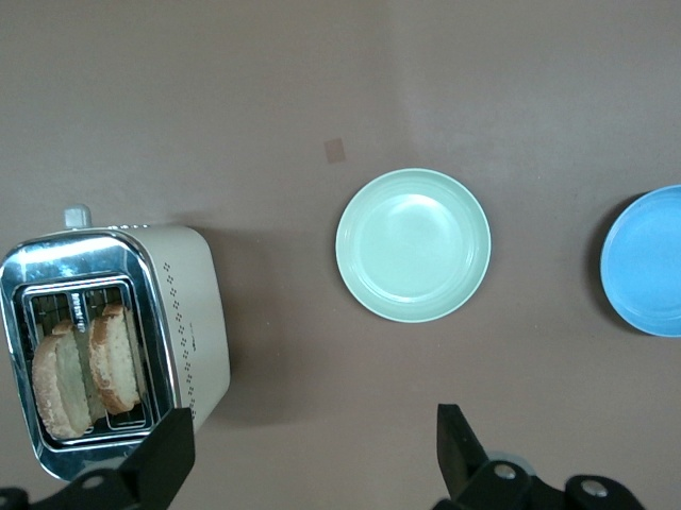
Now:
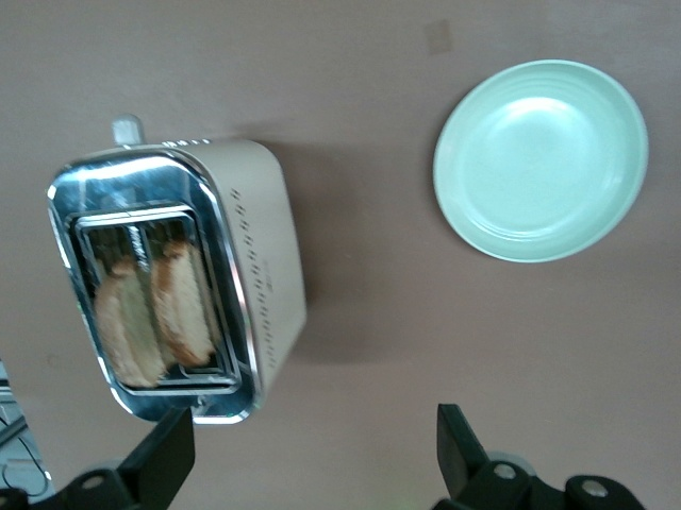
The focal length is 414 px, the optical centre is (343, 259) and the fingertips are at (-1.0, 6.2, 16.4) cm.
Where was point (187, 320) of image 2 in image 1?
[118, 370]
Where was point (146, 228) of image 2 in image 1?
[86, 295]
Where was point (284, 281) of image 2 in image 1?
[208, 342]
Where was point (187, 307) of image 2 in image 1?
[118, 360]
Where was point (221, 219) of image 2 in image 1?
[153, 286]
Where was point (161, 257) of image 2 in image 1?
[98, 317]
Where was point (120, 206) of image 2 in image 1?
[66, 276]
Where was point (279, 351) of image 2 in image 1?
[201, 406]
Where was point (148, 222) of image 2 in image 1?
[89, 289]
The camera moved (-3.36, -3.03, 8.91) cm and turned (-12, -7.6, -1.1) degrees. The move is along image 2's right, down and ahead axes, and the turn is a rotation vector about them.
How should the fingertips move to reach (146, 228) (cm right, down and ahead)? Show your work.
Match in image 1: (86, 295)
Lens distortion: small
Corrected for the turn = (86, 295) rotated by (12, 7.6, 1.1) degrees = (156, 204)
Parallax in y = 204 - 228 = -24 px
Pixels from centre = 204 - 259 = -55 px
Depth = (focal length × move down - pixels from centre × move ahead) / parallax = (414 × (-3.03) - (-55) × 8.91) / (-24) = (-1254.42 - (-490.05)) / (-24) = -764.37 / (-24) = 31.8 cm
Right of the camera ≈ -15.3 cm
Down from the camera ≈ -2.4 cm
From the fingertips = (right, down, depth) - fingertips = (-15.3, -2.4, 31.8) - (-1.0, 6.2, 16.4) = (-14.3, -8.6, 15.4) cm
Is that point where the fingertips would close? no
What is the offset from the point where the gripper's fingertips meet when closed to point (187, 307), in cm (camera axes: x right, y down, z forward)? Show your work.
Match in image 1: (118, 360)
Lens distortion: small
Corrected for the turn = (118, 360) rotated by (12, 7.6, 1.1) degrees = (189, 265)
Parallax in y = 265 - 307 = -42 px
Pixels from centre = 265 - 259 = 6 px
Depth = (focal length × move down - pixels from centre × move ahead) / parallax = (414 × (-3.03) - 6 × 8.91) / (-42) = (-1254.42 - 53.46) / (-42) = -1307.88 / (-42) = 31.1 cm
Right of the camera ≈ -11.8 cm
Down from the camera ≈ 3.7 cm
From the fingertips = (right, down, depth) - fingertips = (-11.8, 3.7, 31.1) - (-1.0, 6.2, 16.4) = (-10.8, -2.5, 14.7) cm
Is that point where the fingertips would close? no
